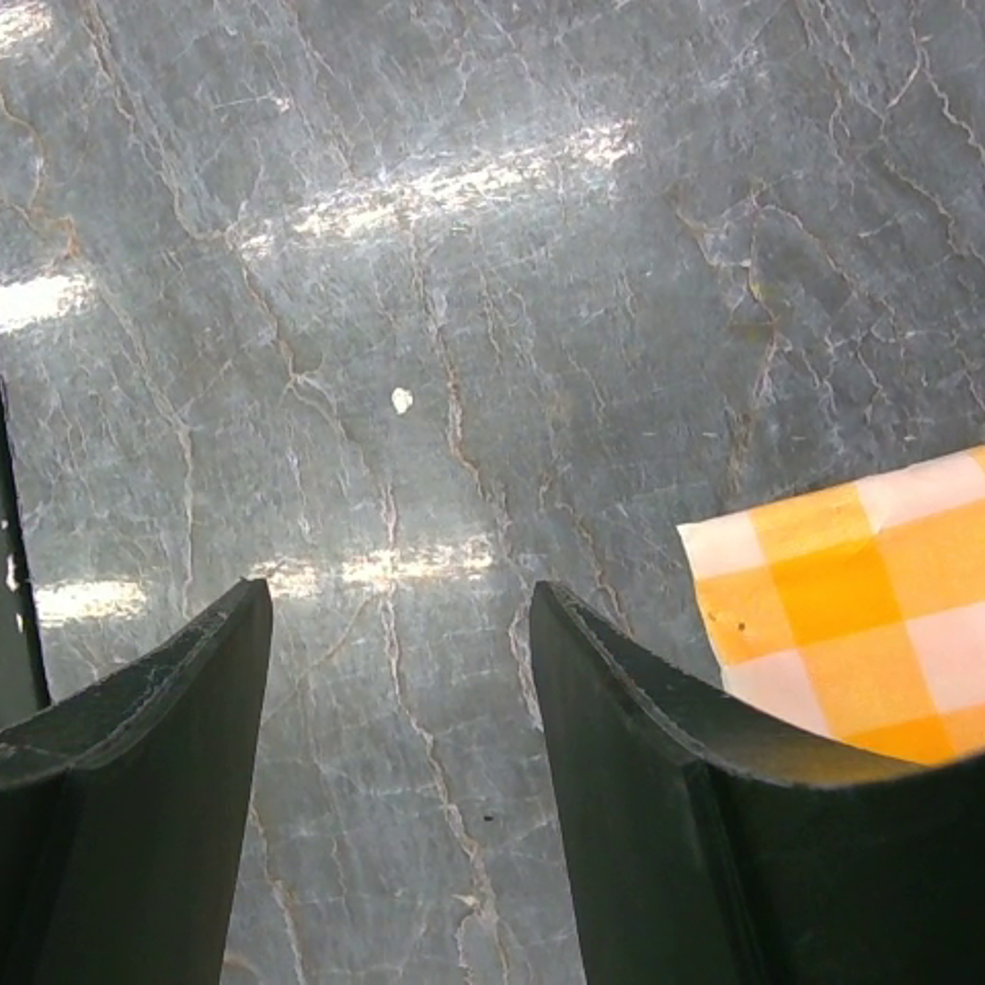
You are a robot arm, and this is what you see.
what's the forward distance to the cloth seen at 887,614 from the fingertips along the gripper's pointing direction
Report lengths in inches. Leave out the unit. 1.0
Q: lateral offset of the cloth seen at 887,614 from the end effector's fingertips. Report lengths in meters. right: 0.123
